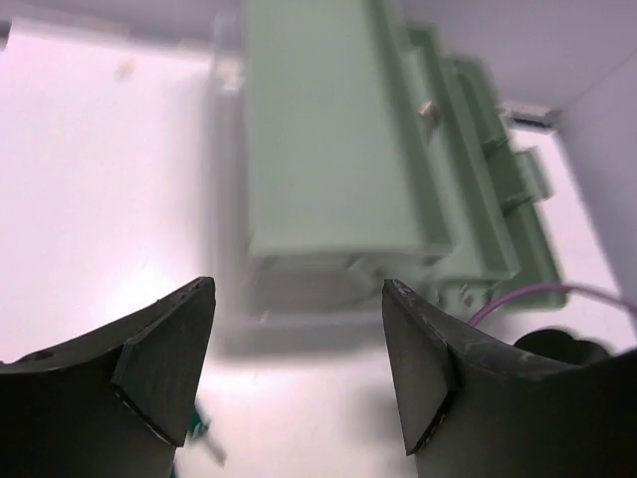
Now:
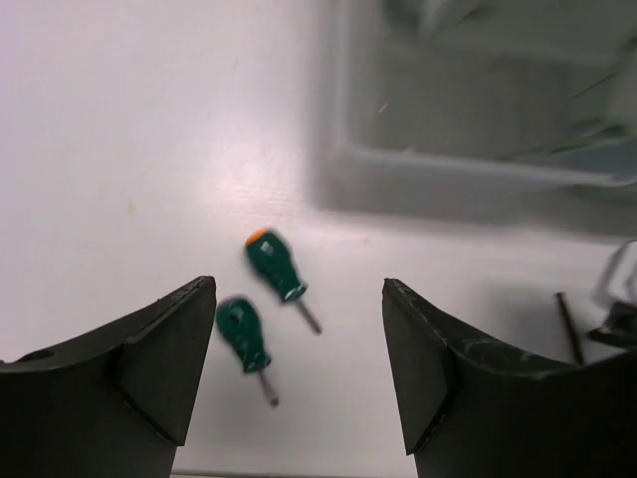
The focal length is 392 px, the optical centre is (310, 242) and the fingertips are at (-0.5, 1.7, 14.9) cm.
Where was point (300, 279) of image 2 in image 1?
[203, 417]
